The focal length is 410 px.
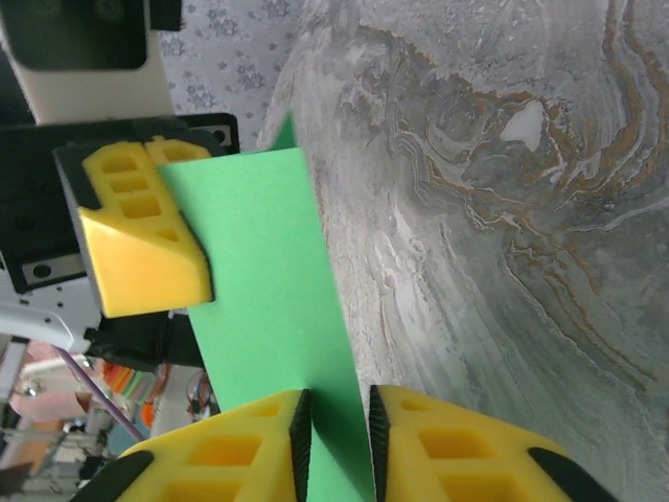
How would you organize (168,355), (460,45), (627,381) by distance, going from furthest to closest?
(168,355) > (460,45) > (627,381)

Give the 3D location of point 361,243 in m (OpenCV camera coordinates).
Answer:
(0.016, -0.005, 0.255)

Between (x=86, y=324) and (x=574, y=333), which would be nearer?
(x=574, y=333)

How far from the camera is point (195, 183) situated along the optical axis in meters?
0.104

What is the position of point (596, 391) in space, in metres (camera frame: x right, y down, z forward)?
(0.072, 0.039, 0.111)

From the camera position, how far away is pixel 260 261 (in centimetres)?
8.9

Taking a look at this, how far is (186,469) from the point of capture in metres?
0.058

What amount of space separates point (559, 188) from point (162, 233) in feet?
0.416

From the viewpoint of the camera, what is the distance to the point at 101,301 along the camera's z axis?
12.0 centimetres

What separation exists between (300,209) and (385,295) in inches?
5.89

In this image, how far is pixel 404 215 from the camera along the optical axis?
218 millimetres

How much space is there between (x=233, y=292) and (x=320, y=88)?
1.148 feet

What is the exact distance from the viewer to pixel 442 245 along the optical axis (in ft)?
0.605

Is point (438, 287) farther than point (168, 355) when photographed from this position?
No

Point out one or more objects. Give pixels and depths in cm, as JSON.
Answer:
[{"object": "paper plane", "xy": [261, 272], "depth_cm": 9.1}]

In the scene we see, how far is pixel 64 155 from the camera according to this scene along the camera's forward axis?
127 millimetres

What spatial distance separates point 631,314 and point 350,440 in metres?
0.083

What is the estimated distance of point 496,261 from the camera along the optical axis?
0.507ft
